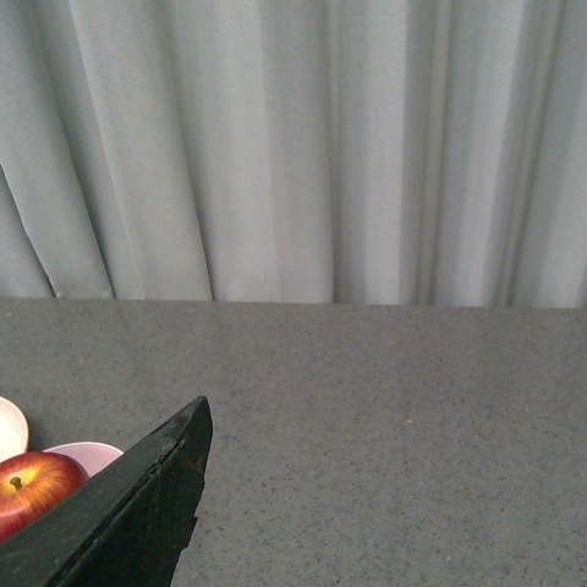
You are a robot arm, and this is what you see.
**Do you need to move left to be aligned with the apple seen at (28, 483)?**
Yes

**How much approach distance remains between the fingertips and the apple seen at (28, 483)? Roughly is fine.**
About 15cm

